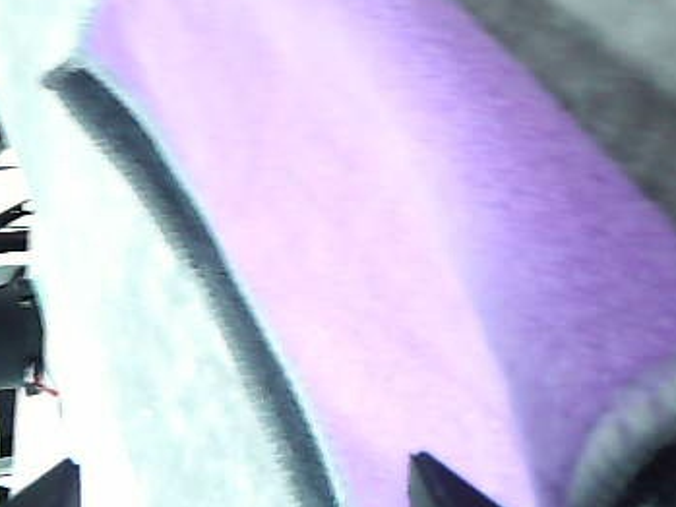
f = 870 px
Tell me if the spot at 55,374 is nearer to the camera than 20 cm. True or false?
False.
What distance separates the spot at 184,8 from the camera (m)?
Approx. 0.246 m.
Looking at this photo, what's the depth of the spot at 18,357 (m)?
Approx. 0.508 m.
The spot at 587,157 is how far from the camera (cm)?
Approx. 13.3 cm.
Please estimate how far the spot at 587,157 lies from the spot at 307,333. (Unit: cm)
Approx. 9.0 cm.
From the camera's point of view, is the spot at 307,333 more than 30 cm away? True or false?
False.
